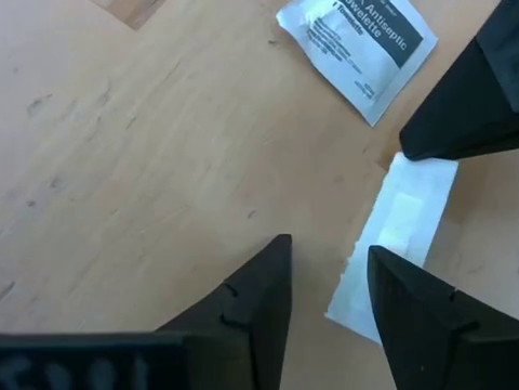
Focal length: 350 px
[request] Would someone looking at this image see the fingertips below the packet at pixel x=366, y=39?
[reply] yes
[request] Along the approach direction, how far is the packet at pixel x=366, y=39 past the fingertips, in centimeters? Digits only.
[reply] 3.0
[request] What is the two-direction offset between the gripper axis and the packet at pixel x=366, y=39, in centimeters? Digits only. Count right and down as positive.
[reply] [1.3, -6.5]
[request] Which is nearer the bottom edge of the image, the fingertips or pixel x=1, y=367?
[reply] pixel x=1, y=367
